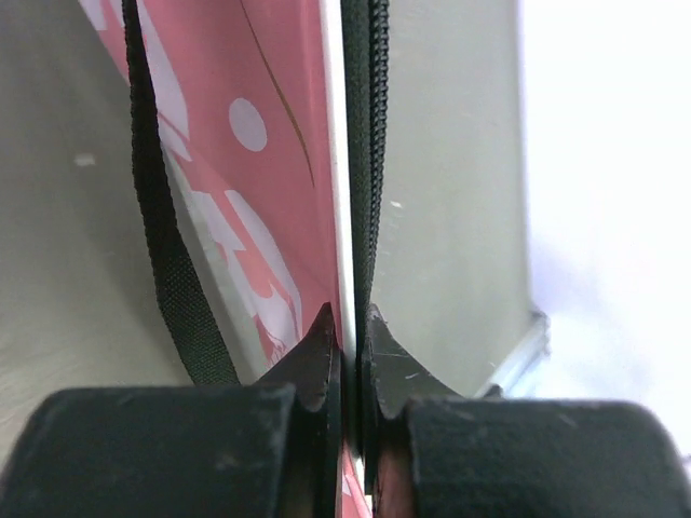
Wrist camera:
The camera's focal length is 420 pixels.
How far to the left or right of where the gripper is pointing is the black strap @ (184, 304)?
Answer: left 10.8 cm
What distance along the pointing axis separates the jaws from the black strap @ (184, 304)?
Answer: approx. 6.8 cm
